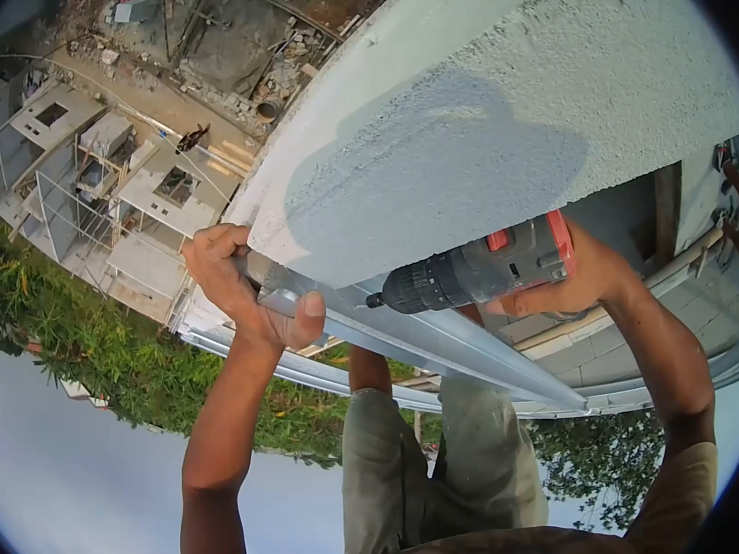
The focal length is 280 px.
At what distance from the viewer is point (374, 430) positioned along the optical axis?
0.539 m

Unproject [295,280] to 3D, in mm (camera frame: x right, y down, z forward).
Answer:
(-63, 3, 237)

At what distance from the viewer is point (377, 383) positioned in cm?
65.2

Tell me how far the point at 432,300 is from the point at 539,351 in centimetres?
153.3

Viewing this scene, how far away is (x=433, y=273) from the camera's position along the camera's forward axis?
19.1cm

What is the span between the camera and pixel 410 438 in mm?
512

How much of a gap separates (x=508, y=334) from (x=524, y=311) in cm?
185.5

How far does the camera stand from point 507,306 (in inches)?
7.28

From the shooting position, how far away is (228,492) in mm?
232

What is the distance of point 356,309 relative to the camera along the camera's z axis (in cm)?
27.6

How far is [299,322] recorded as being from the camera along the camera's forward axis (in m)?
0.193

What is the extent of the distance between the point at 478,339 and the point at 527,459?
0.221 metres

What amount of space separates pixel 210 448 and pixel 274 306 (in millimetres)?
186

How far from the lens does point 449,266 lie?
7.16 inches

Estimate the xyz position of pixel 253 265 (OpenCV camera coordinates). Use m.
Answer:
(-0.095, -0.009, 0.220)

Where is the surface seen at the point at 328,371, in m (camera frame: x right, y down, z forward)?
(-0.166, 0.391, 1.114)
